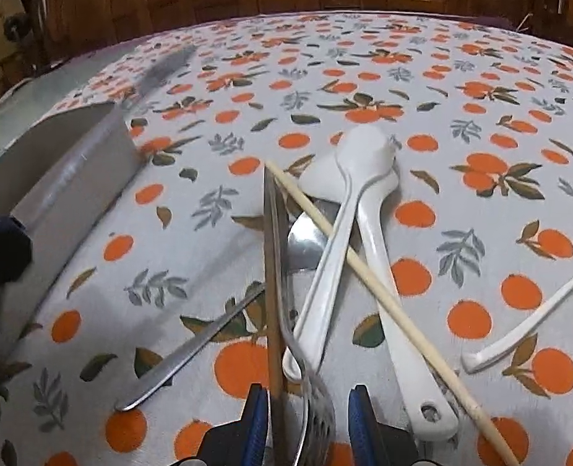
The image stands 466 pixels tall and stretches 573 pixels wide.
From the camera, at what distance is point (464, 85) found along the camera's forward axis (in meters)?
0.304

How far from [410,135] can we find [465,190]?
0.066 meters

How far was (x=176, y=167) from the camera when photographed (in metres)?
0.265

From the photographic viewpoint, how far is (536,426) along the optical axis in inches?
4.09

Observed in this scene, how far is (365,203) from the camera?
17.3 cm

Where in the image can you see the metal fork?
(303,443)

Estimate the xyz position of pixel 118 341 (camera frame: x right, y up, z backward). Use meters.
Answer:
(-0.081, -0.048, -0.164)

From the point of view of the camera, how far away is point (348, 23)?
1.653ft

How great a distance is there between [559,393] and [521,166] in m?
0.153

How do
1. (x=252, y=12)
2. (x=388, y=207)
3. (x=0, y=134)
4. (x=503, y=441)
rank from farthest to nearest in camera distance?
(x=252, y=12) > (x=0, y=134) > (x=388, y=207) > (x=503, y=441)

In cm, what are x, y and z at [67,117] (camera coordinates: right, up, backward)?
(-18.8, 10.8, -28.1)

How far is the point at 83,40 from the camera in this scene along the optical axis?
1.496 metres

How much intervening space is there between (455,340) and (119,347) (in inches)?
5.87

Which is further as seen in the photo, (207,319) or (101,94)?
(101,94)

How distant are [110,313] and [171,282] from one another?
3.7 cm

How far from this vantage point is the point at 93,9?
4.569ft

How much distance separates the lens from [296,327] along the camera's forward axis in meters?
0.148

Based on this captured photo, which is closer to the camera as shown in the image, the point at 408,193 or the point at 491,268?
the point at 491,268
